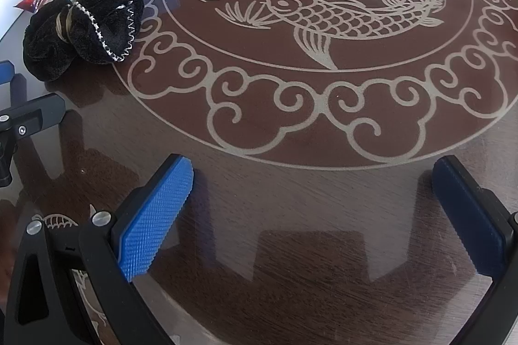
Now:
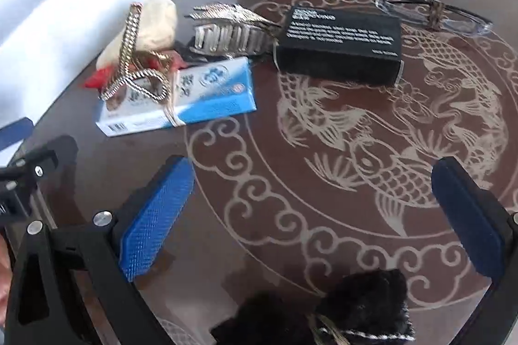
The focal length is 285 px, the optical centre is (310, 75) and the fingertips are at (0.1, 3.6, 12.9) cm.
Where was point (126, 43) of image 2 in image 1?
out of view
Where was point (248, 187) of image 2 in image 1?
[155, 43]
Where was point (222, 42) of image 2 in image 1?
out of view
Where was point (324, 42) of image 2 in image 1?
out of view
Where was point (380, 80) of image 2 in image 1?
out of view
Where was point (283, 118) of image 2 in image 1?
out of view
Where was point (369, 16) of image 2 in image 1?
out of view
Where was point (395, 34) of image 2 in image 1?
out of view
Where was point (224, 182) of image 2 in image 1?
[132, 45]
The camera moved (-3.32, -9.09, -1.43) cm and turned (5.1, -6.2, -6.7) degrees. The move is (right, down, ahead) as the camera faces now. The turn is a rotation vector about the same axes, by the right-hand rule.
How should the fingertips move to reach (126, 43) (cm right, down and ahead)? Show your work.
Same point in image 1: out of view, so can't triangulate
Estimated depth ~ 15.7 cm
Right of the camera ~ -12.1 cm
Down from the camera ~ -2.1 cm
Offset = (right, down, depth) - fingertips = (-12.1, -2.1, 15.7) - (0.1, 3.6, 12.9) = (-12.2, -5.7, 2.8) cm
Between the fingers? no
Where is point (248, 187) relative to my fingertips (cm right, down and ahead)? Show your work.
Same point in image 1: (155, 43)
Lens distortion: too large to triangulate
Estimated depth ~ 18.0 cm
Right of the camera ~ -4.2 cm
Down from the camera ~ 7.6 cm
Offset = (right, down, depth) - fingertips = (-4.2, 7.6, 18.0) - (0.1, 3.6, 12.9) = (-4.3, 4.0, 5.1) cm
Between the fingers? no
